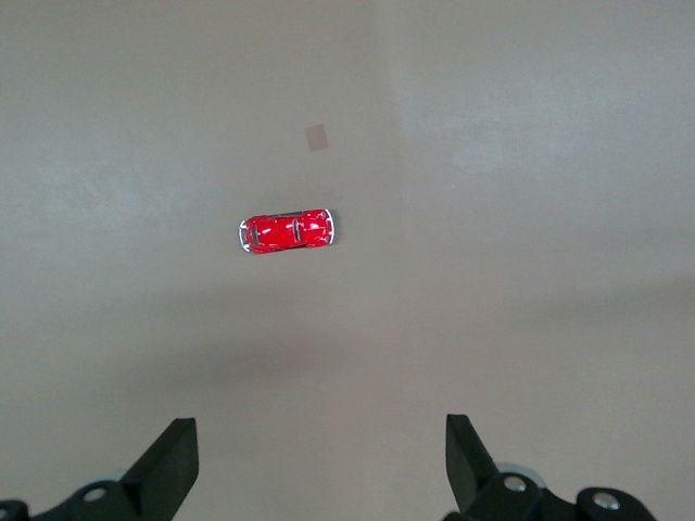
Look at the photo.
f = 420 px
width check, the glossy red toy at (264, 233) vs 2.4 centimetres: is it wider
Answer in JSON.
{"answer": true}

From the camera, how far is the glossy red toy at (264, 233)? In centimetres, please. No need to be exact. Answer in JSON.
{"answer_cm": 52}

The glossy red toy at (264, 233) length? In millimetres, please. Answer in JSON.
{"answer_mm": 120}

